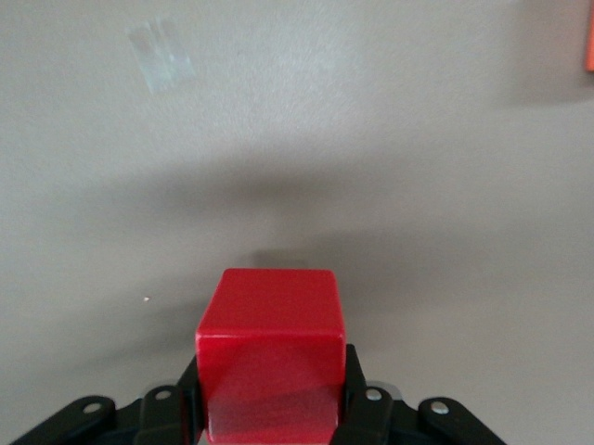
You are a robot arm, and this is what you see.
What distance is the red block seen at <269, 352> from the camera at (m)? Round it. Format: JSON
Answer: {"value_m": 0.12}
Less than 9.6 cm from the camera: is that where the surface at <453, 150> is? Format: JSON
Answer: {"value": false}
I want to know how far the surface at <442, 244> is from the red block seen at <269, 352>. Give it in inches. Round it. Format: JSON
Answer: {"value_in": 5}
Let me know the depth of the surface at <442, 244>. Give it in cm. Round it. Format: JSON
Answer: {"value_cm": 21}
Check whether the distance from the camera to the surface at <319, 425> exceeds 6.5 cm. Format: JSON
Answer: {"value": true}
